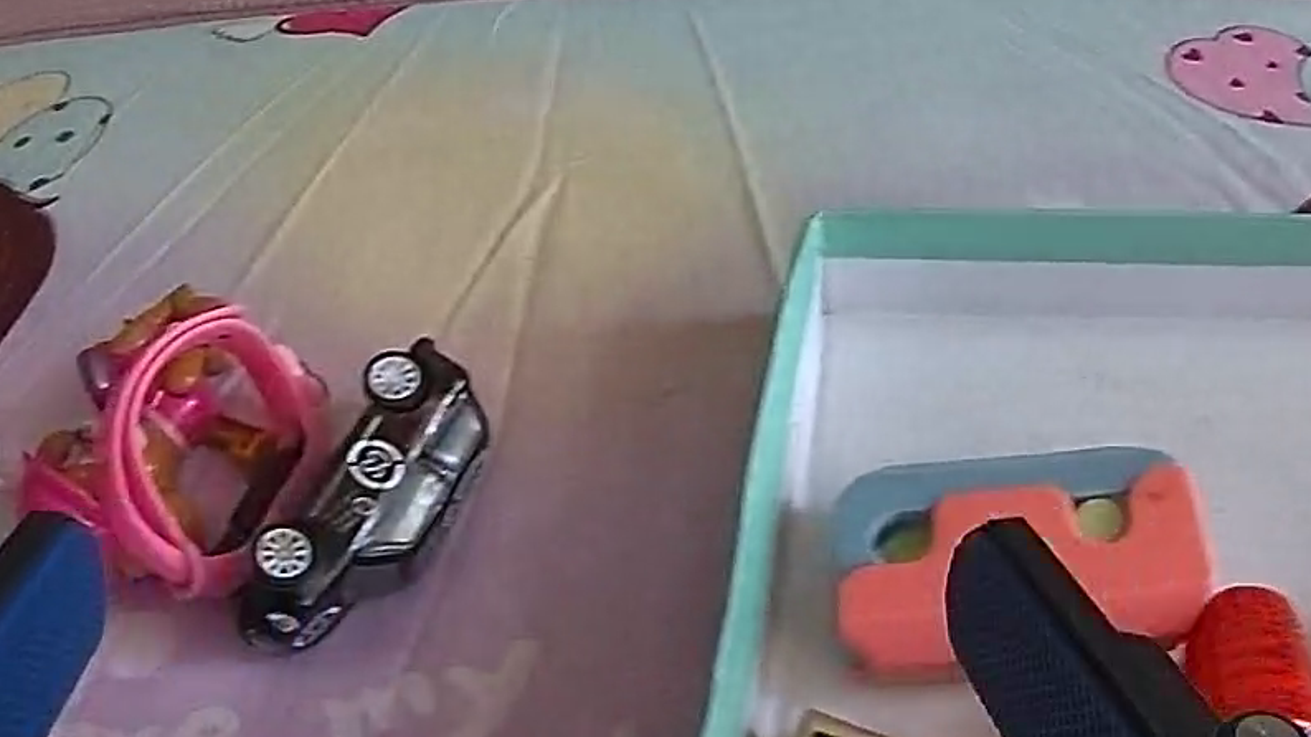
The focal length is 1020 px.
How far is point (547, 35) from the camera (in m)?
0.352
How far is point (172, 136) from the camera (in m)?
0.347
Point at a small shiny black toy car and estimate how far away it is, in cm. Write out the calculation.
Location: (383, 499)
Edge pixels: (319, 477), (429, 550)
Size in the image = sqrt((429 - 319)^2 + (550 - 477)^2) = 132 px
True size ≈ 2.6 cm
Depth = focal length * true size / size in the image = 1020 * 2.6 / 132 = 20.1 cm
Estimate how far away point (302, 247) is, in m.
0.287
